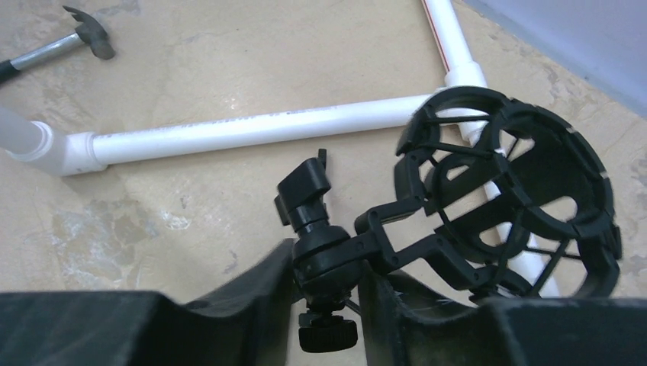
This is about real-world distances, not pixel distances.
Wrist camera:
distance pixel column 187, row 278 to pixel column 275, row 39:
24.7 cm
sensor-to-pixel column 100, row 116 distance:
30.8 cm
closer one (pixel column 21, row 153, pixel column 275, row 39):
pixel column 21, row 153
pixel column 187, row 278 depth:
26.8 cm
